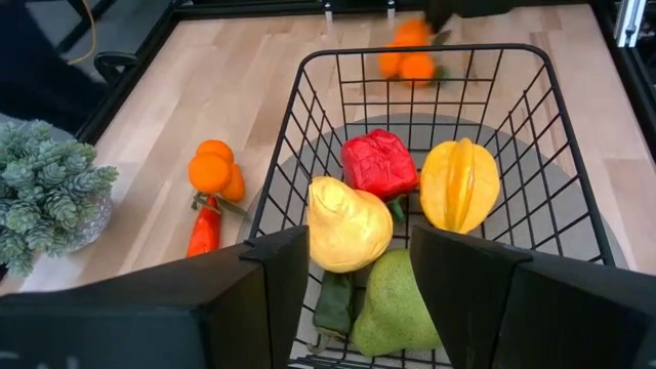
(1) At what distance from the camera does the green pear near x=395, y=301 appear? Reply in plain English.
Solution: The green pear near x=395, y=301 sits 22.5 centimetres from the camera.
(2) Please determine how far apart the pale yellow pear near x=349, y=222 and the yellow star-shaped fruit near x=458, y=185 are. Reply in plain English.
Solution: The segment joining the pale yellow pear near x=349, y=222 and the yellow star-shaped fruit near x=458, y=185 has a length of 12.1 centimetres.
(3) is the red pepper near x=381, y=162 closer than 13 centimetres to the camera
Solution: nope
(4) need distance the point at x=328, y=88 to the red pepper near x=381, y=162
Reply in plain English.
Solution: The 3D distance between the point at x=328, y=88 and the red pepper near x=381, y=162 comes to 22.4 centimetres.
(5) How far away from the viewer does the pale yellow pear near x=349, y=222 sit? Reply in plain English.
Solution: The pale yellow pear near x=349, y=222 is at a depth of 24.5 centimetres.
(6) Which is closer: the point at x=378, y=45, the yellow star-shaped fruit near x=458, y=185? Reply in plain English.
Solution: The nearer to the camera, of the point at x=378, y=45 and the yellow star-shaped fruit near x=458, y=185, is the yellow star-shaped fruit near x=458, y=185.
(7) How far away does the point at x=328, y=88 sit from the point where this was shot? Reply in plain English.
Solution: Looking through the camera, the point at x=328, y=88 is about 49.5 centimetres away.
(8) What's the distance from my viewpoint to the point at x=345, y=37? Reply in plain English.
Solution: The range from the camera to the point at x=345, y=37 is 55.9 centimetres.
